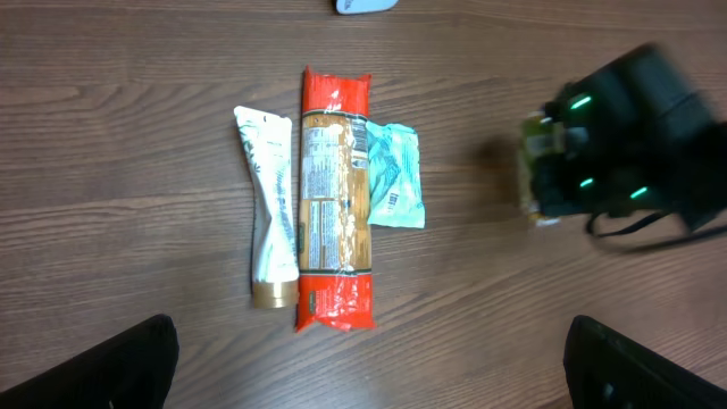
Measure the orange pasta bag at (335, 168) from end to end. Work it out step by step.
True size ≈ 28.6 cm
Edges: (335, 76), (335, 327)
Size in the image = 327 - 76 = 251 px
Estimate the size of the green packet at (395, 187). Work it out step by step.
True size ≈ 12.3 cm
Edges: (395, 124), (396, 226)
Size in the image = sqrt((396 - 395)^2 + (226 - 124)^2) = 102 px
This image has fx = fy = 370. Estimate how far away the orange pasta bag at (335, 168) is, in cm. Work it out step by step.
Distance from the camera = focal length * true size / size in the image = 370 * 28.6 / 251 = 42.2 cm
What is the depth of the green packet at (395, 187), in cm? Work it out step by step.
Distance from the camera = focal length * true size / size in the image = 370 * 12.3 / 102 = 44.6 cm
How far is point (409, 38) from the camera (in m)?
0.51
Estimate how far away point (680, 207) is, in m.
0.26
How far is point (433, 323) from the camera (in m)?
0.47
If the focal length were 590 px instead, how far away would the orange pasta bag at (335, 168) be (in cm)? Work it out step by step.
Distance from the camera = focal length * true size / size in the image = 590 * 28.6 / 251 = 67.2 cm
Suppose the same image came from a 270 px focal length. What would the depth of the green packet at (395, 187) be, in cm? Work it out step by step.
Distance from the camera = focal length * true size / size in the image = 270 * 12.3 / 102 = 32.6 cm
